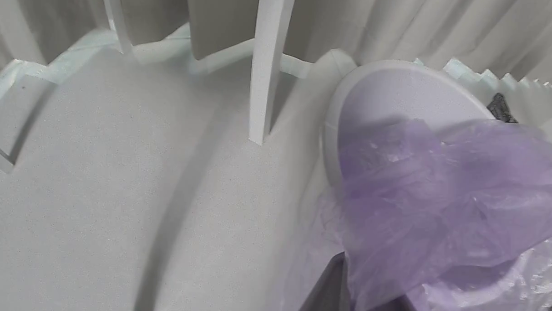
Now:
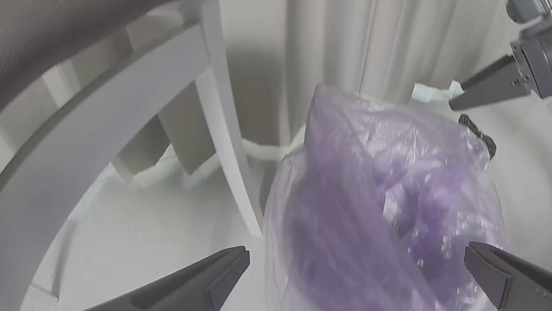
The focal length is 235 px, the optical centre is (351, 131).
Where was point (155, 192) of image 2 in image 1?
[154, 70]
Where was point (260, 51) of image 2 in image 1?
out of view
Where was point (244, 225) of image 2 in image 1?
[245, 127]
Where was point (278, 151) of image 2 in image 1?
[299, 66]
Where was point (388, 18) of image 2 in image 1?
out of view
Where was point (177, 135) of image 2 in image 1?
[200, 11]
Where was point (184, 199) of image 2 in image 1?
[184, 86]
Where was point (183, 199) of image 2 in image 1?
[182, 85]
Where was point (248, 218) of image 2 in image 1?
[255, 119]
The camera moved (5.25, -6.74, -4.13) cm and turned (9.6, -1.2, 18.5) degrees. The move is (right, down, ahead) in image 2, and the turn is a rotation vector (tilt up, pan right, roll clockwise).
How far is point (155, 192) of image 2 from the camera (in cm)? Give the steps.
In image 1: (154, 70)
Lens distortion: too large to triangulate
Depth by eye ≈ 44.5 cm
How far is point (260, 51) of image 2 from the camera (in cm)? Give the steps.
In image 1: out of view, so can't triangulate
Depth by eye ≈ 40.0 cm
